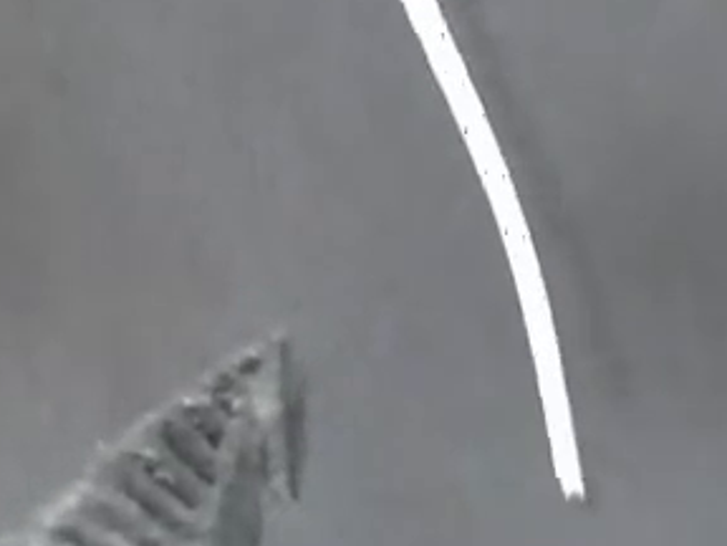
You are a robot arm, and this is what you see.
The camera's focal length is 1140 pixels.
Camera-to-point [273, 56] range in inches? Just the number.
Answer: 7.4
distance from point [160, 319] to point [243, 160] in inches? Just the number.
Answer: 1.2
Checking: how far is point [309, 329] from my camera right now in inches? Just the number.
Answer: 7.8
distance camera point [66, 39]
(Unit: inches) Just the number.
Answer: 7.3
